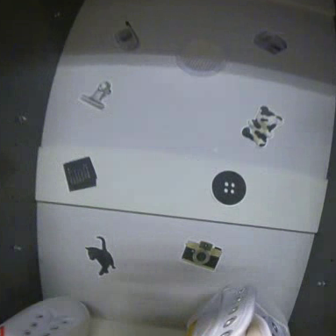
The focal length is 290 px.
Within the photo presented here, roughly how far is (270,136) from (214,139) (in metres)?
0.06

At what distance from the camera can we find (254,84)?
318 mm

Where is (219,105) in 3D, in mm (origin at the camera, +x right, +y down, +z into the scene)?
(56, -83, 319)

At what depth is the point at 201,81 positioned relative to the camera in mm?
322

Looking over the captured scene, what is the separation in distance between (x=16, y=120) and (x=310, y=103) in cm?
32.6

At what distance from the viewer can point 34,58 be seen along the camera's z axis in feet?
0.90

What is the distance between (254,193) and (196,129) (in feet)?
0.34

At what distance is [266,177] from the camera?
0.31 m

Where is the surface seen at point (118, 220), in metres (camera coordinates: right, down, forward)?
(-0.058, 0.067, 0.322)

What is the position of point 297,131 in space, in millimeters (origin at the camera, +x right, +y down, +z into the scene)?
(147, -56, 311)

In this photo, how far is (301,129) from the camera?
0.31 meters

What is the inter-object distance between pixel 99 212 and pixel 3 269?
5.26 inches

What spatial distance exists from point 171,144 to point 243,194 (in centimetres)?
10.2

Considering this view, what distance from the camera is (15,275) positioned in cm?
27.2

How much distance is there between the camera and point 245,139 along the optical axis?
12.42 inches

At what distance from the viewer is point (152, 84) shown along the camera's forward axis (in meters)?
0.33

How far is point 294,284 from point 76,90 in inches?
15.16

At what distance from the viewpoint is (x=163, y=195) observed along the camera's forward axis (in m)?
0.32
